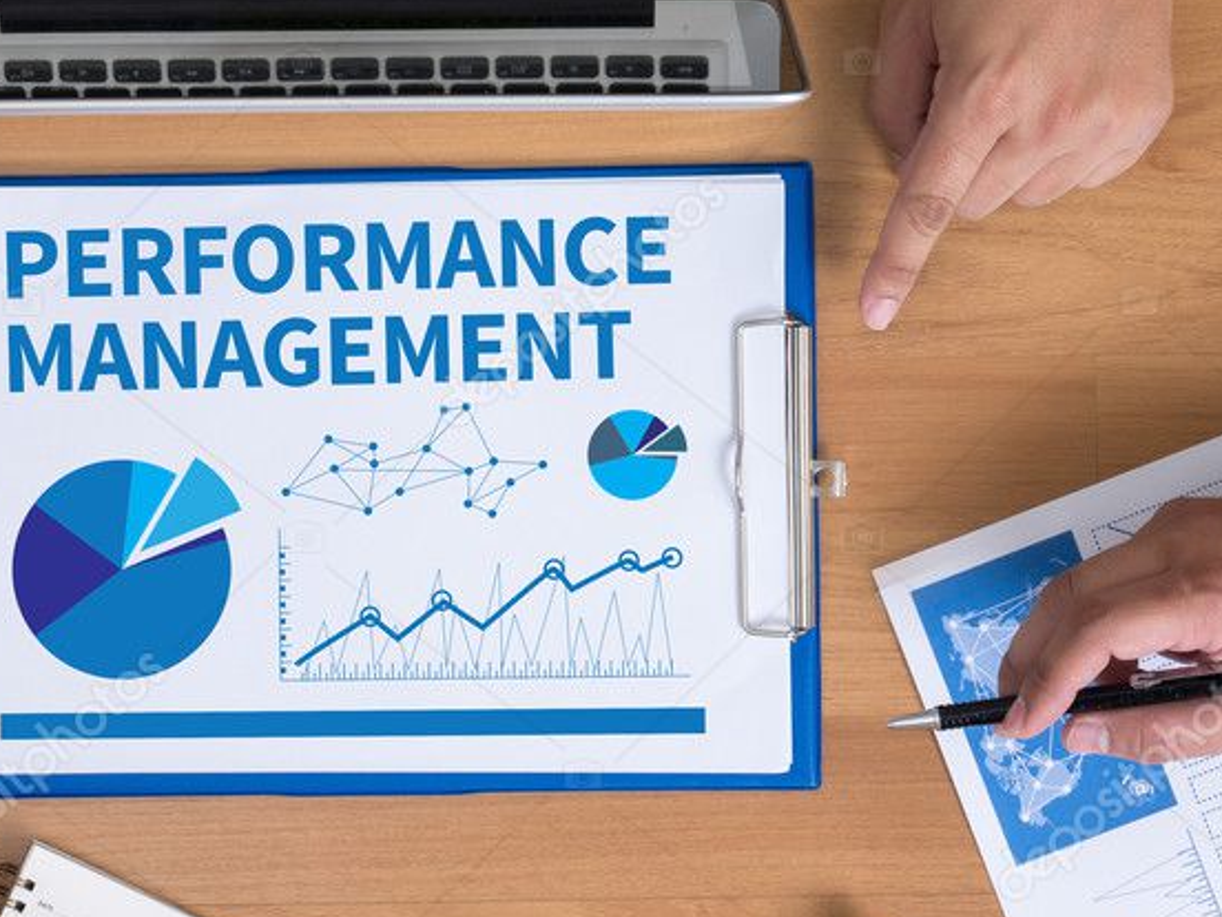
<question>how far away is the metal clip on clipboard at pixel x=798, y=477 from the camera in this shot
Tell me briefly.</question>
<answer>Estimated at 77.2 cm.</answer>
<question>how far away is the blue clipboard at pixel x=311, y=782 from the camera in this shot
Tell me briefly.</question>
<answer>Estimated at 78.1 cm.</answer>
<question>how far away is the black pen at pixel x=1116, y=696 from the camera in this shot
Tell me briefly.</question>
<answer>Estimated at 74.9 cm.</answer>
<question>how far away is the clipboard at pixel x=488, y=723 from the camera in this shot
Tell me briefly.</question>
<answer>Estimated at 77.9 cm.</answer>
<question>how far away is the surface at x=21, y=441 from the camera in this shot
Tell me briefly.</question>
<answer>Estimated at 78.5 cm.</answer>
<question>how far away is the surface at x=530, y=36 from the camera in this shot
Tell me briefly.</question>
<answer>Estimated at 73.5 cm.</answer>
